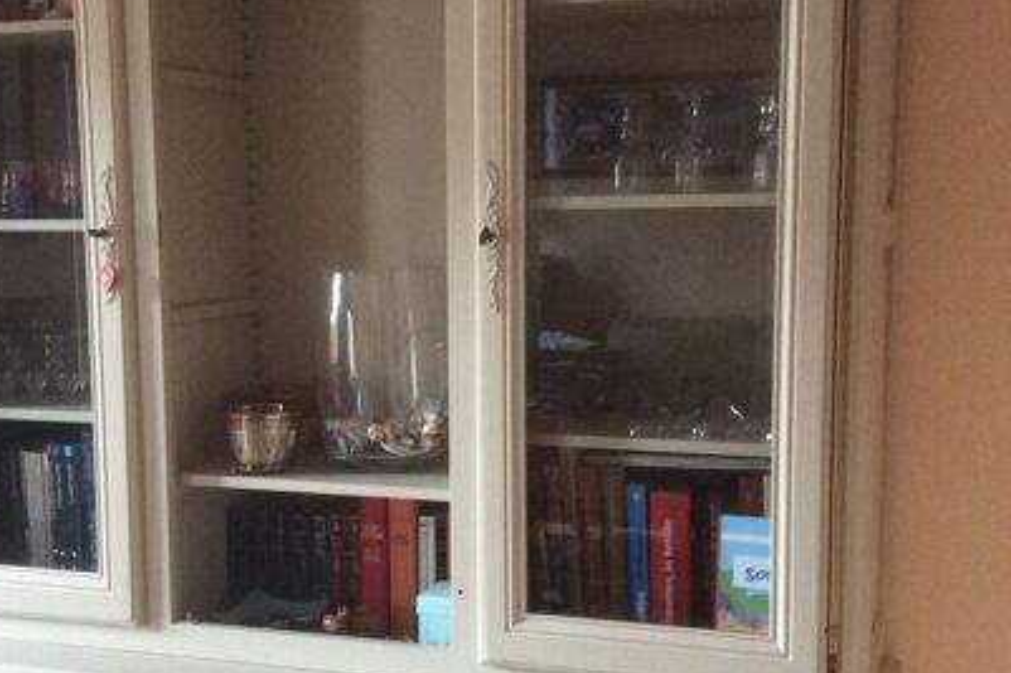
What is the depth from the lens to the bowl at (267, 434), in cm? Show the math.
Edges: (262, 403), (262, 475)
True size across the view ≈ 11.3 cm
Size in pixels = 475 − 403 = 72 px
Focal length ≈ 1500 px
Depth = focal length × true size / size in pixels = 1500 × 11.3 / 72 = 235.4 cm
